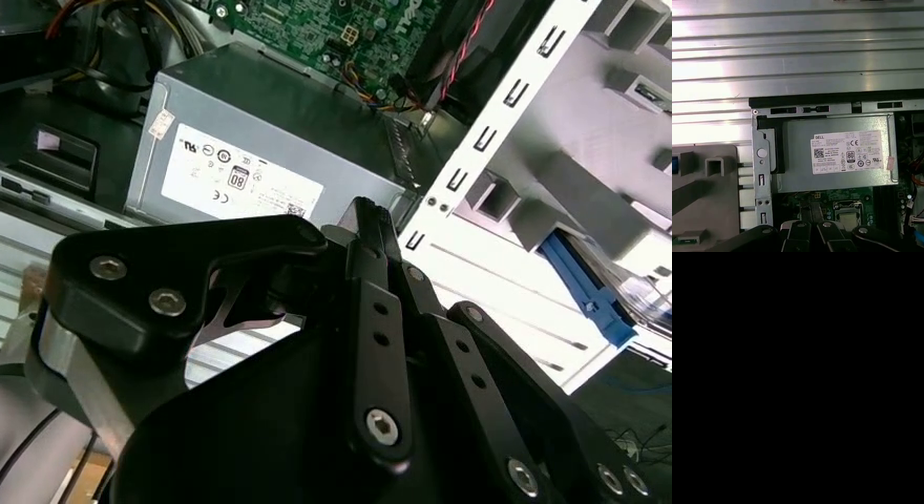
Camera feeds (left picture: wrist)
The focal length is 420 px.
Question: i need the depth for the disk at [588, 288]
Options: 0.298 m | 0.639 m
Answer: 0.298 m

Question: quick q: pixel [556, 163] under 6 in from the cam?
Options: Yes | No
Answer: No

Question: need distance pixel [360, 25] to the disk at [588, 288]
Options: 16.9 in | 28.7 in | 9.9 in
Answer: 9.9 in

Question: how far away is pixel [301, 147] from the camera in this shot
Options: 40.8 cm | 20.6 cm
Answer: 20.6 cm

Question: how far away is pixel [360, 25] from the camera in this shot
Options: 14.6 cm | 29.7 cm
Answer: 29.7 cm

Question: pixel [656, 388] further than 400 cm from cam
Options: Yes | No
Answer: No

